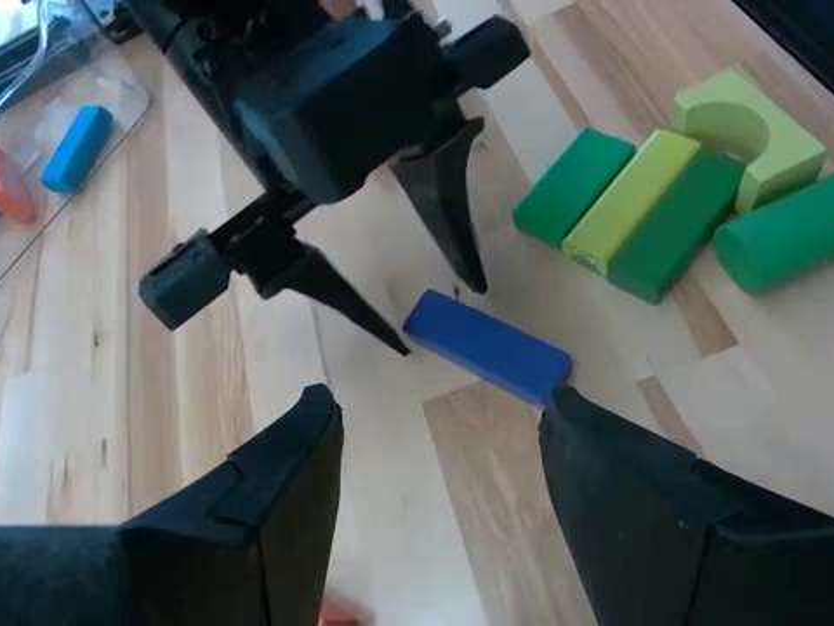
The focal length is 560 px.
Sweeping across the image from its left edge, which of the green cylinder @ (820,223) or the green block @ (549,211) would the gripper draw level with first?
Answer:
the green block
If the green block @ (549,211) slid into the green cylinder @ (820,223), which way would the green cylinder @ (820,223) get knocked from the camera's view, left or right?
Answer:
right
